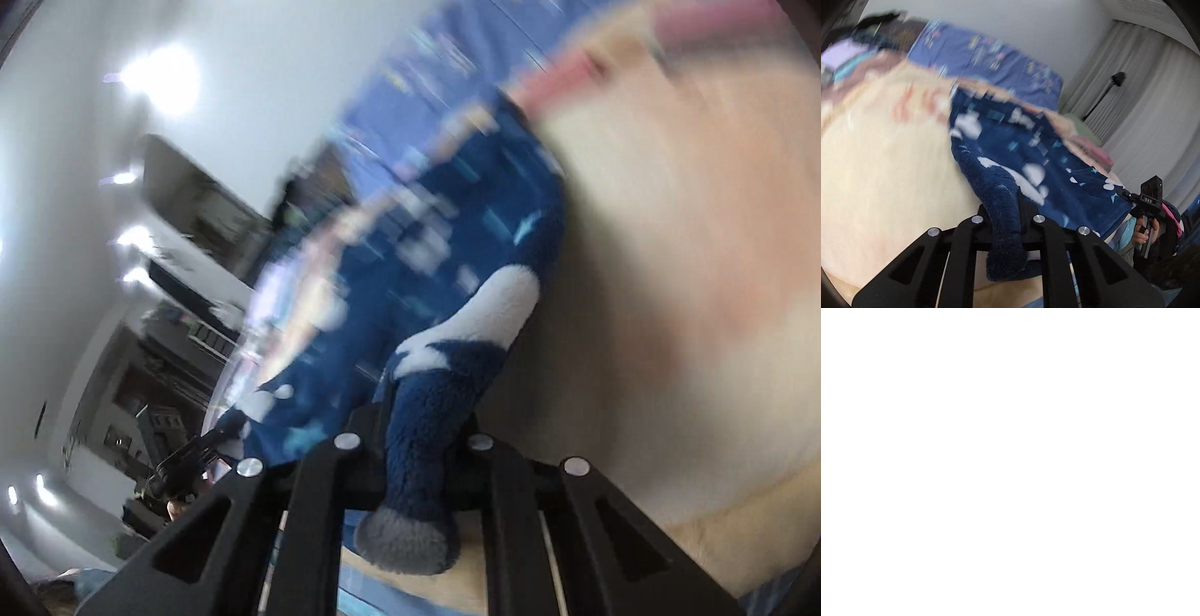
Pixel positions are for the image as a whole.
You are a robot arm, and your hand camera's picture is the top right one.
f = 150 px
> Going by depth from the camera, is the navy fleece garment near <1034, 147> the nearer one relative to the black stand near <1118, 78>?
Yes.
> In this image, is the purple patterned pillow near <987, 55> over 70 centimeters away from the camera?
Yes.
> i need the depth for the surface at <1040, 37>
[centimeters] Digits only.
110.3
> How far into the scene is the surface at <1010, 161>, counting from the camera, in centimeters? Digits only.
27.8
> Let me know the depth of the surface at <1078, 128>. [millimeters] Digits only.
1257
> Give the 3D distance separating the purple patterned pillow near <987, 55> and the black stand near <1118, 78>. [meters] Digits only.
1.185
